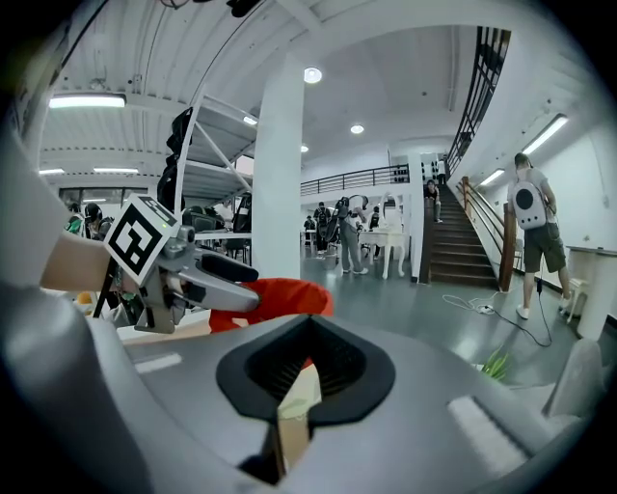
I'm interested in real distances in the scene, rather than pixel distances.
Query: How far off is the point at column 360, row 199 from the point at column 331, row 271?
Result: 145.0 cm
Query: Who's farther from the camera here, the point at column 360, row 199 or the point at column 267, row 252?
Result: the point at column 360, row 199
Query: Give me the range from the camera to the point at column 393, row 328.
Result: 104.0 cm
